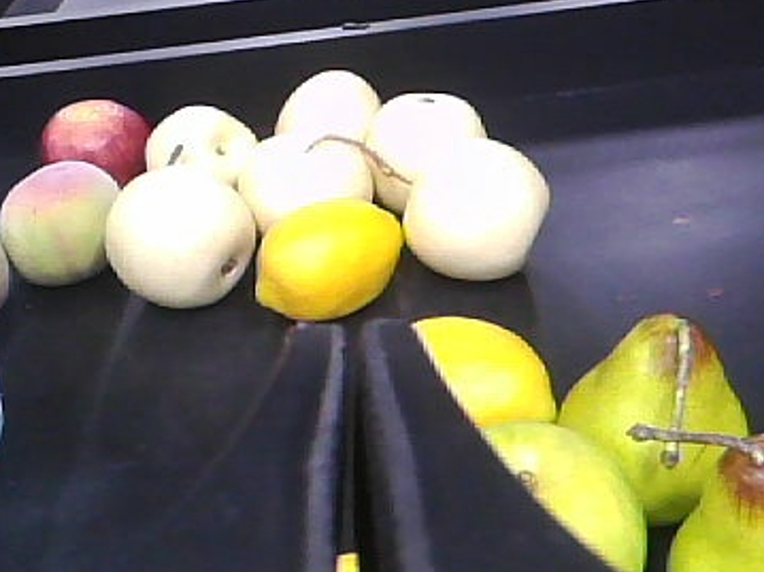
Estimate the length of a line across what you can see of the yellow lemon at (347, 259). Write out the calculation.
True size ≈ 8.2 cm
Opposite edges: (258, 259), (401, 259)
Apparent size = 401 - 258 = 143 px
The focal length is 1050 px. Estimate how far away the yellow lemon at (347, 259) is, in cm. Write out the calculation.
Depth = focal length * true size / apparent size = 1050 * 8.2 / 143 = 60.2 cm
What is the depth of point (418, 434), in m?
0.090
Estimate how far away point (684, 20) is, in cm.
81.4
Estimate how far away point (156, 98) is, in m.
0.833
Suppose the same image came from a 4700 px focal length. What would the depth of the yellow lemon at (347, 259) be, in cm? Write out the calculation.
Depth = focal length * true size / apparent size = 4700 * 8.2 / 143 = 269.5 cm
